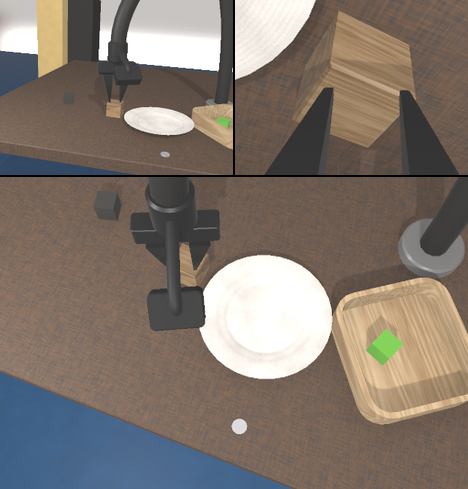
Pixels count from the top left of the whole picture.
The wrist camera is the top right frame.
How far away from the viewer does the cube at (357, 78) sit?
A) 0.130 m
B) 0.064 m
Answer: A
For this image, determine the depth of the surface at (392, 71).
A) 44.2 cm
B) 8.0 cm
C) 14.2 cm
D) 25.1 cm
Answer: C
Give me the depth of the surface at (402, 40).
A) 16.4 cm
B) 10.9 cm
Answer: A
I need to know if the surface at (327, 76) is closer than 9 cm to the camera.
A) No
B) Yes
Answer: A
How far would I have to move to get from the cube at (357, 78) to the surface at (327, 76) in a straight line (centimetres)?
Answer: 1.2 cm
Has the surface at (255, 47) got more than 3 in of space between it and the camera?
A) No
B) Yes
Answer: B
